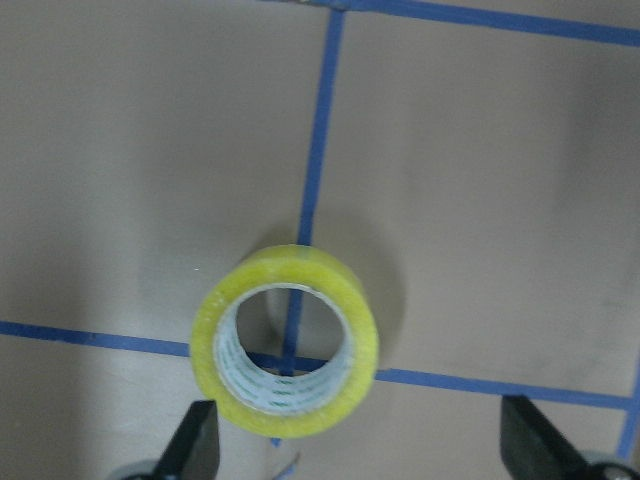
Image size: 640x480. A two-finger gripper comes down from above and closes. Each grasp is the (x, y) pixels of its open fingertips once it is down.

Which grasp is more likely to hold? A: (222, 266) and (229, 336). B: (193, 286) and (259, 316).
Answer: B

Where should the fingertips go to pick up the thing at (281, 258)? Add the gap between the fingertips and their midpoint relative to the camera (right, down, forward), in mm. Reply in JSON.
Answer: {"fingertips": [[322, 343], [387, 363]], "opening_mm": 43, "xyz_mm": [21, 70, 292]}

